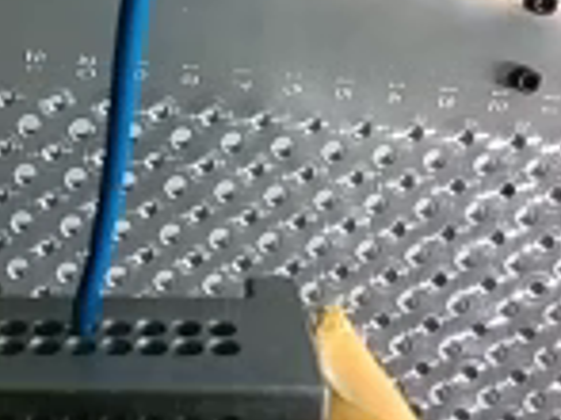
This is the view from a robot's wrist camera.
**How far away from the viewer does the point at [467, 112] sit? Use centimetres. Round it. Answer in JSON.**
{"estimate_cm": 46}

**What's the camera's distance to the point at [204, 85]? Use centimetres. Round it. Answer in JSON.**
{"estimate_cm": 44}

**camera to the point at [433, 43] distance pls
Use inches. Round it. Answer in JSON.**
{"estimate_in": 18}

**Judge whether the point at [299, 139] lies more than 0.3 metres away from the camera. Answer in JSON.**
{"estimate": true}

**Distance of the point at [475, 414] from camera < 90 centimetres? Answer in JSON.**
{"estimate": true}

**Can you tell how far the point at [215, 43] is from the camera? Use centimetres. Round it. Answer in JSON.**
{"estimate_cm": 44}

